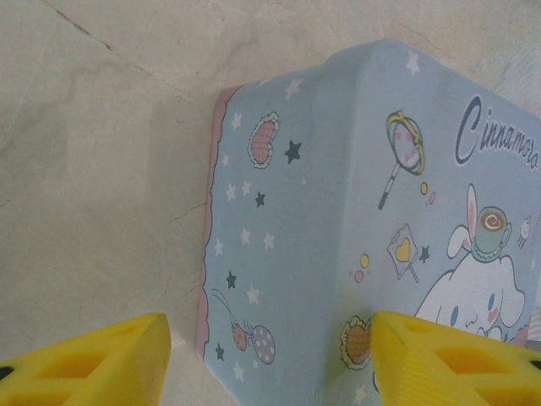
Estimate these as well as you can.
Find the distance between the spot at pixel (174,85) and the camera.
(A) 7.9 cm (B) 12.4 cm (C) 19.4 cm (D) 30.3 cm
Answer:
(B) 12.4 cm
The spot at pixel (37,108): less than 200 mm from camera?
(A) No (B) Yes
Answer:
(B) Yes
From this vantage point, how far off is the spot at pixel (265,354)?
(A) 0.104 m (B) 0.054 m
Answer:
(A) 0.104 m
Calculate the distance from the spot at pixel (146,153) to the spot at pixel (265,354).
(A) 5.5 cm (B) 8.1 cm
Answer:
(B) 8.1 cm
